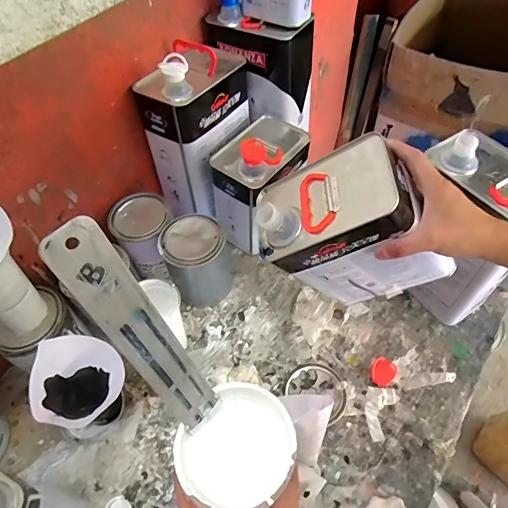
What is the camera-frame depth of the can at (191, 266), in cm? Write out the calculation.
Edge pixels: (177, 217), (218, 303)
Actual size across the line of sight ≈ 16.3 cm
Size in the image = √((218 - 177)² + (303 - 217)²) = 95 px
Focal length ≈ 400 px
Depth = focal length × actual size / size in the image = 400 × 16.3 / 95 = 68.6 cm
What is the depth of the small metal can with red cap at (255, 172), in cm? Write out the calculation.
Edge pixels: (291, 124), (230, 242)
Actual size across the line of sight ≈ 24.4 cm
Size in the image = √((291 - 230)² + (242 - 124)²) = 133 px
Depth = focal length × actual size / size in the image = 400 × 24.4 / 133 = 73.4 cm
